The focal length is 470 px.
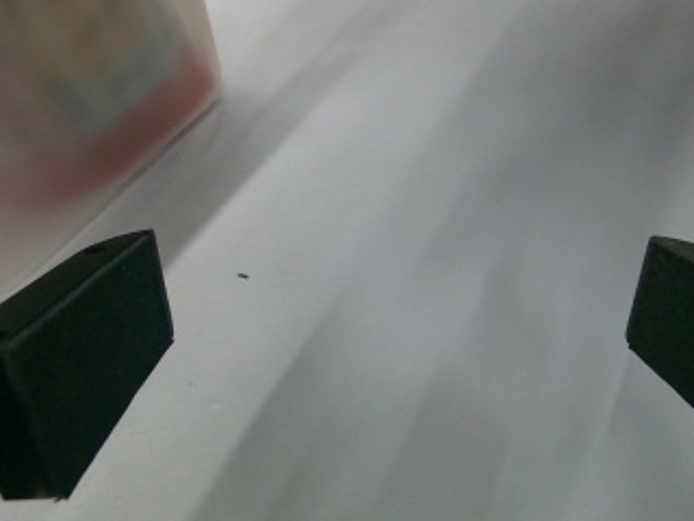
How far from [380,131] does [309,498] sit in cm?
12.7

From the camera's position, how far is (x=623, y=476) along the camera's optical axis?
0.111m

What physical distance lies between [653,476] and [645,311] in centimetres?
5.8

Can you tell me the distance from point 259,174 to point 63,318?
0.115 meters

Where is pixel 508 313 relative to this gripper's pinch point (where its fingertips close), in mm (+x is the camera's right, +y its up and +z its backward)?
(33, -14, -25)

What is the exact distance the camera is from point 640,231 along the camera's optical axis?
0.478 ft

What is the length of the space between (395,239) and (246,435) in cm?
7.3

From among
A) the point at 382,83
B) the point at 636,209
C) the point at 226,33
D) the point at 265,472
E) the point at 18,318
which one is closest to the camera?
the point at 18,318

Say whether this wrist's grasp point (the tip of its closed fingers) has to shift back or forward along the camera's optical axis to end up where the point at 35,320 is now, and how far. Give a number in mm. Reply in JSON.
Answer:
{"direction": "back", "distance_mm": 48}

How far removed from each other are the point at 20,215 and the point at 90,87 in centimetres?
4.4

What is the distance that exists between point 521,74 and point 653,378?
12.8 centimetres

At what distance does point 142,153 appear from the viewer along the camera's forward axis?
17.3 cm

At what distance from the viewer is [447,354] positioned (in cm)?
13.2

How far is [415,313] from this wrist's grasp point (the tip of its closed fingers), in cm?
3.2

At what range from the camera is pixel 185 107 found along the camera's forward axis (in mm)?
180

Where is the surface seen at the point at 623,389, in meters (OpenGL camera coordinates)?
(0.074, -0.034, -0.121)

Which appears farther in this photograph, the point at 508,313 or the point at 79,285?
the point at 508,313

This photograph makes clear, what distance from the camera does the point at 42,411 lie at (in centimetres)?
6.2

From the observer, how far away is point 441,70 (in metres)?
0.195

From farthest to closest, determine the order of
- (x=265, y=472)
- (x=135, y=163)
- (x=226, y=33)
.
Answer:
(x=226, y=33)
(x=135, y=163)
(x=265, y=472)

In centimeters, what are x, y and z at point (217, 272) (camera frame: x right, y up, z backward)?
(-4.1, -0.4, -15.4)

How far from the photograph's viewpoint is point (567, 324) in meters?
0.132

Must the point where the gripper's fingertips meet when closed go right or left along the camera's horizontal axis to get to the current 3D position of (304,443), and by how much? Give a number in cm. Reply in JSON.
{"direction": "left", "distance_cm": 2.6}

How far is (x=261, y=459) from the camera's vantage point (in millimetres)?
122

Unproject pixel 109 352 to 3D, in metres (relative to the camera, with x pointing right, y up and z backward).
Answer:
(-0.037, -0.014, -0.075)

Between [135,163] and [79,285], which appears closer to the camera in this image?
[79,285]
